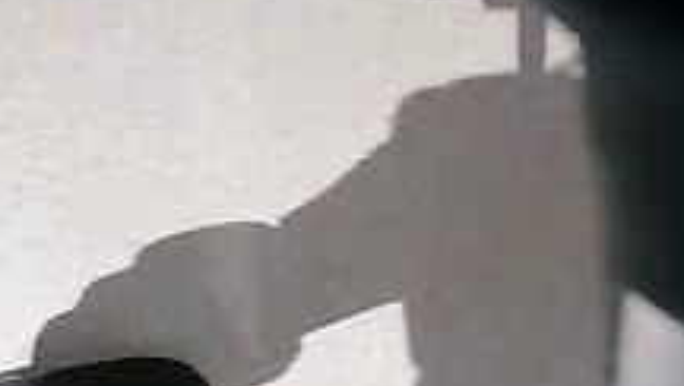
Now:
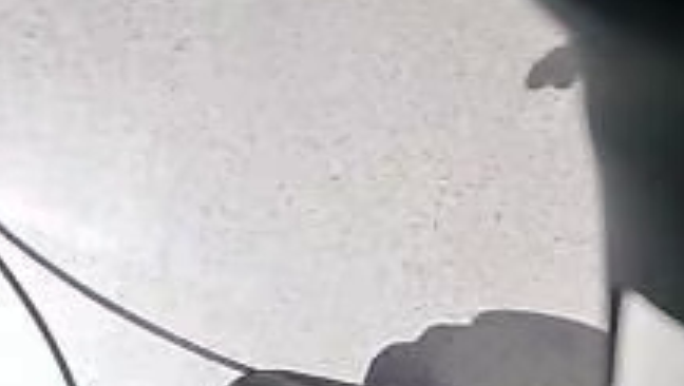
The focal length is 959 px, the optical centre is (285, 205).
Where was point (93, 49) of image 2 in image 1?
out of view
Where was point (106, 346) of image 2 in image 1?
out of view
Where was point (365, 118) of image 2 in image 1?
out of view
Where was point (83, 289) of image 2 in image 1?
out of view
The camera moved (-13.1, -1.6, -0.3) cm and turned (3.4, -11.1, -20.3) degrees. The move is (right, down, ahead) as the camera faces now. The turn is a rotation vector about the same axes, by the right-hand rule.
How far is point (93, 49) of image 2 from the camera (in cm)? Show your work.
Match in image 1: out of view, so can't triangulate
Estimated depth ≈ 62.5 cm
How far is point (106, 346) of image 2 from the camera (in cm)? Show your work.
Match in image 1: out of view, so can't triangulate
Estimated depth ≈ 60.5 cm
